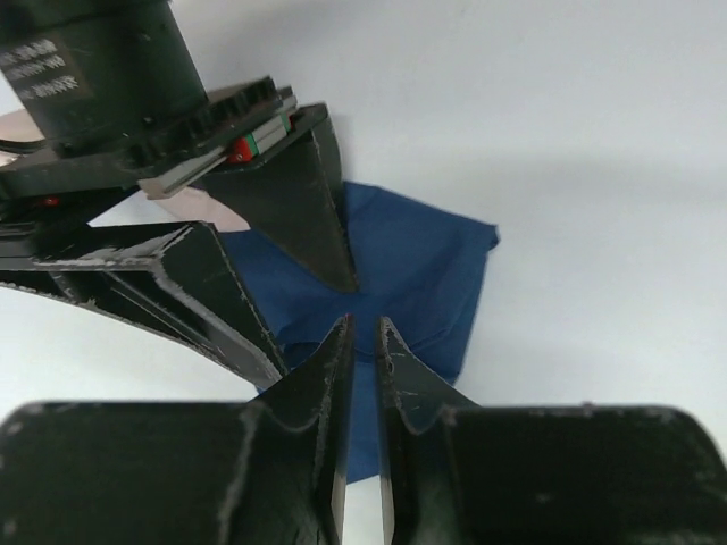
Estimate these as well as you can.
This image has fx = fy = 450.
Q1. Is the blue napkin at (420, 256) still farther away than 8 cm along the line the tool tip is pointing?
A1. nope

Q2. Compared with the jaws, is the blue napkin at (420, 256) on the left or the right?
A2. right

